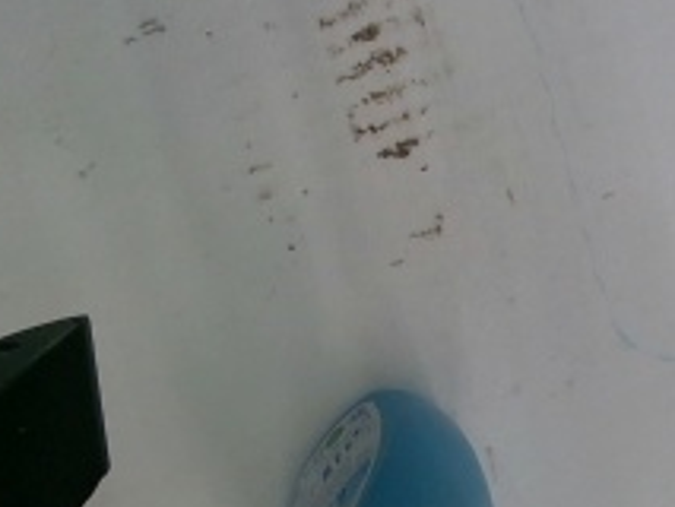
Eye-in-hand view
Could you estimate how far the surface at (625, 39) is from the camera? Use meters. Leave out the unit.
0.269
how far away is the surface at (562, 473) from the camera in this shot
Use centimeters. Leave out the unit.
27.2
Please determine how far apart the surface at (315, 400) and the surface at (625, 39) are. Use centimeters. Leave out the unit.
18.6
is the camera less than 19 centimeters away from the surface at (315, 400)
No
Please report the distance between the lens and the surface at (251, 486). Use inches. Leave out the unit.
10.6
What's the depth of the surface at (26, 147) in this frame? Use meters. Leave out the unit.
0.267
